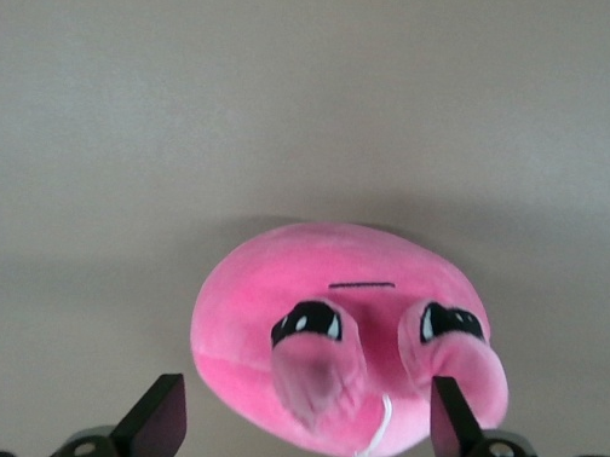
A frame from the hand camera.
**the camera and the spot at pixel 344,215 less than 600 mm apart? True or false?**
True.

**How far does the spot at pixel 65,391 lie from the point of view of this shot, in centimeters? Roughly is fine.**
38 cm.

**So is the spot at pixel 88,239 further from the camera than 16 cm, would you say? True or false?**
True.

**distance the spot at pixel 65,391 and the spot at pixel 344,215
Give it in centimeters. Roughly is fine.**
26 cm.

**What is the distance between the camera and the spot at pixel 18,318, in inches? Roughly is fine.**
15 in.

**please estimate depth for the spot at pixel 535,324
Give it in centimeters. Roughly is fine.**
38 cm.

